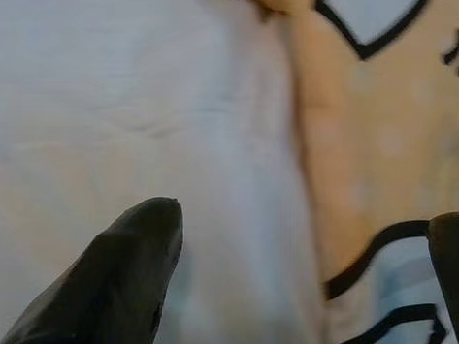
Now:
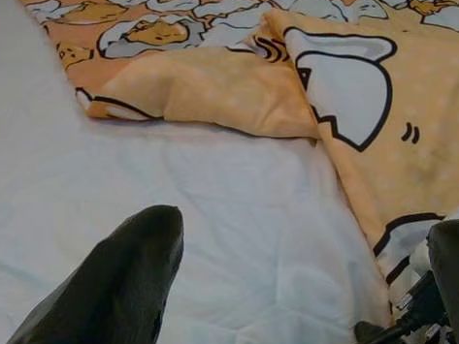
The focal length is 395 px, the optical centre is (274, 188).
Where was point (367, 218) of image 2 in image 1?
[334, 213]
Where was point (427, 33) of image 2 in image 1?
out of view
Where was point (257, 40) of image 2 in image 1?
out of view
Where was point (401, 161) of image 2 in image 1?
[429, 104]
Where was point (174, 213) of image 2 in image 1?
on the gripper
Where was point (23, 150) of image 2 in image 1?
out of view
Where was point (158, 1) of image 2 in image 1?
out of view
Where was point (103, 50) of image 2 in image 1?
out of view
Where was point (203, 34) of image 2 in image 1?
out of view
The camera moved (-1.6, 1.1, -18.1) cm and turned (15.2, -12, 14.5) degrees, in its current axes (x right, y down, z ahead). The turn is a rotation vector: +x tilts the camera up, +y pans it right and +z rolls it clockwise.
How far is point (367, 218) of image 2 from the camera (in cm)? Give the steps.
In image 1: (334, 213)
Lens distortion: small
Corrected for the turn = (334, 213) rotated by (-15.2, 12, -14.5) degrees = (447, 297)
Shift in x = 447 - 367 = 80 px
Pixels from centre = 447 - 274 = 173 px
Depth = (focal length * move right - pixels from centre * move ahead) / shift = (395 * (-1.6) - 173 * (-18.1)) / 80 = (-632 - (-3131.3)) / 80 = 2499.3 / 80 = 31.2 cm
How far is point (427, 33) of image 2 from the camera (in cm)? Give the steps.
In image 1: out of view, so can't triangulate
Estimated depth ≈ 58.0 cm
